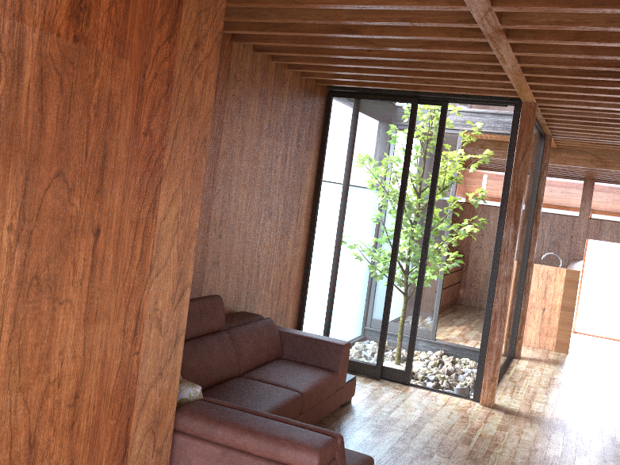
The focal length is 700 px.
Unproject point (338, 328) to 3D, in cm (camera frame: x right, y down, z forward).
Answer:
(23, 79, 584)

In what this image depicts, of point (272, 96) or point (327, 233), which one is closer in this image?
point (272, 96)

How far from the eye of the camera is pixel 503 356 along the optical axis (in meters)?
6.54

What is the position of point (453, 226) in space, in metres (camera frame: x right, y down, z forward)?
(1.32, -0.06, 6.56)

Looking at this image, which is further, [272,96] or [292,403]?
[272,96]

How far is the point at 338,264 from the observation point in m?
5.83

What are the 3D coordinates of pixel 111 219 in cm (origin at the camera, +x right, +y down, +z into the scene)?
(-60, -4, 209)

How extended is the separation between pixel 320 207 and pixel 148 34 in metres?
3.83

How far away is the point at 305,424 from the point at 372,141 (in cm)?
338

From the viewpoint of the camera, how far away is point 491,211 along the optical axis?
10647mm

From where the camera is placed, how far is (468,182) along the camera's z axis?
35.5 feet

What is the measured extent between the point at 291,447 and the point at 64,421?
823 mm

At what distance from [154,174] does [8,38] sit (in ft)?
2.36

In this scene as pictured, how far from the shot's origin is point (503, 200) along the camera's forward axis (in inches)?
211

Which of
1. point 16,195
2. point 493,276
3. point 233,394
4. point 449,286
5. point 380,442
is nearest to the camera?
point 16,195

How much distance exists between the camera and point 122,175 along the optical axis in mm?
2107

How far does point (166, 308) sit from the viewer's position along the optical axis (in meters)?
2.45

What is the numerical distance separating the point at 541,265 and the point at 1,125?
723 centimetres

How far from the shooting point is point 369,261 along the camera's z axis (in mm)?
5737

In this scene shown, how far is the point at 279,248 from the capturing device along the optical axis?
5389mm

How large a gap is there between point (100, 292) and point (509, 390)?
15.1 ft

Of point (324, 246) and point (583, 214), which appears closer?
point (324, 246)

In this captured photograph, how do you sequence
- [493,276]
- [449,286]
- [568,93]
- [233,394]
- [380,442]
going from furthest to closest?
[449,286] → [493,276] → [568,93] → [380,442] → [233,394]
